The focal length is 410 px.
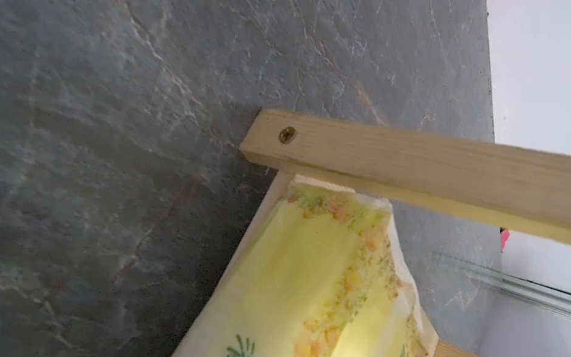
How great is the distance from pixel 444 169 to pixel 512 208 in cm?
2.1

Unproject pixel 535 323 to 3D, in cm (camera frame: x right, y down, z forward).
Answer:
(51.0, 27.6, 78.6)

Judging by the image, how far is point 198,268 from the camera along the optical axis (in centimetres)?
15.3

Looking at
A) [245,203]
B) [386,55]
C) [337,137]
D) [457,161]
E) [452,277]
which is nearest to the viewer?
[457,161]

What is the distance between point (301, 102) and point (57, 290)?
114 millimetres

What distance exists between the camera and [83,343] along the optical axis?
4.87 inches

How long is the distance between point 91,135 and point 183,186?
0.114 ft

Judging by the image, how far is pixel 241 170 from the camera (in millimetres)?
162

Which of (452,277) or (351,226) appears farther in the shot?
(452,277)

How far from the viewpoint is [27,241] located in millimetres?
108

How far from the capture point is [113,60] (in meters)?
0.118

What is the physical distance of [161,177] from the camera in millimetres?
135

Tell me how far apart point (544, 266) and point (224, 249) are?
2.573 ft

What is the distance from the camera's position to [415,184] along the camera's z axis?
116 mm

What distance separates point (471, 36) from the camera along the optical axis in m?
0.344

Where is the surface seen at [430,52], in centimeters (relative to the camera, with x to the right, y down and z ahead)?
(10.1, -8.1, 28.4)

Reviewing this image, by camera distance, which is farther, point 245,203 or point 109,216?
point 245,203

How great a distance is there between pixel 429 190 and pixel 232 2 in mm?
89

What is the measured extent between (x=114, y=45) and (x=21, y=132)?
3.2 centimetres

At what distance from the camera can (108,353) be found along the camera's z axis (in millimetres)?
131

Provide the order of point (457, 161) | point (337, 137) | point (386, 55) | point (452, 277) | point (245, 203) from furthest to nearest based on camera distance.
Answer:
point (452, 277)
point (386, 55)
point (245, 203)
point (337, 137)
point (457, 161)

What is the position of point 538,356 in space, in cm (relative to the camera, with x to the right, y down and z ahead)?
(49.7, 32.7, 75.2)

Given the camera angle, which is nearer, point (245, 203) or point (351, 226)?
point (351, 226)
